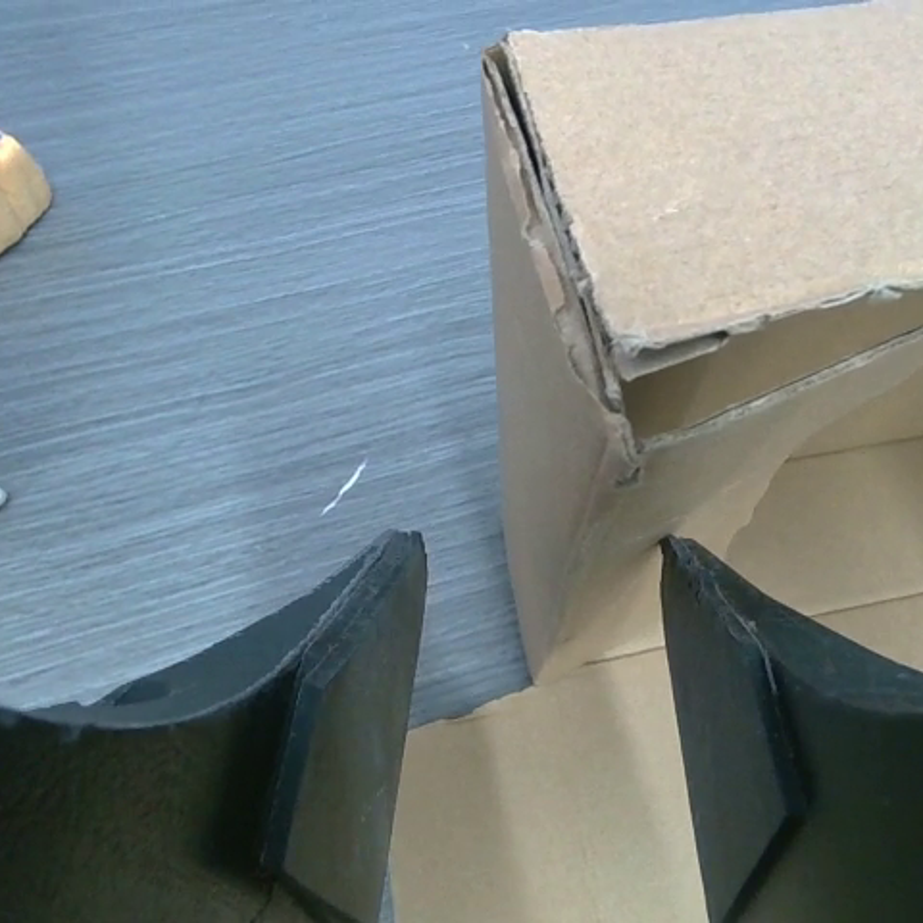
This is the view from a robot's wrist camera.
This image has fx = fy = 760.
Relative to my fingers, the box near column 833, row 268 is on my right.
The range from the camera to the box is 3 inches.
